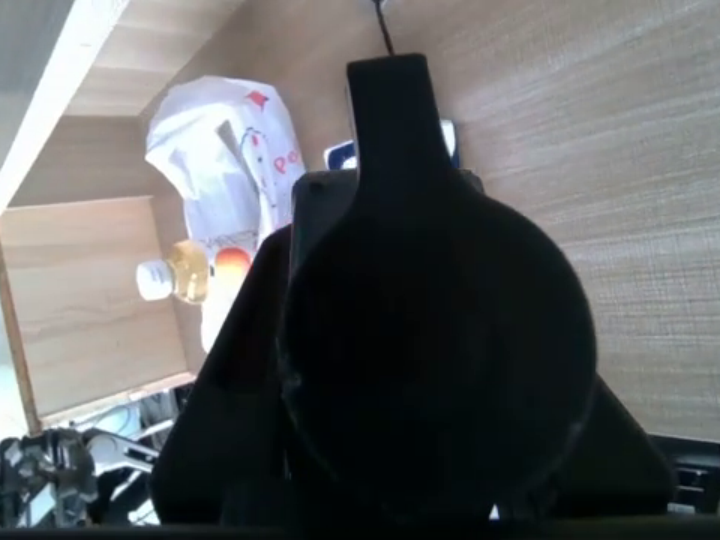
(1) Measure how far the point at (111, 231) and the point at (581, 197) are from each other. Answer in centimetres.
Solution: Looks like 72.6 centimetres.
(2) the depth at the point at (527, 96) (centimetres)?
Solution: Approximately 34.5 centimetres.
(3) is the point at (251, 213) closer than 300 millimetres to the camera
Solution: nope
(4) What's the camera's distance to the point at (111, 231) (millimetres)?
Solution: Close to 793 millimetres.
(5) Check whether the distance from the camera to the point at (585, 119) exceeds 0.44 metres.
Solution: nope
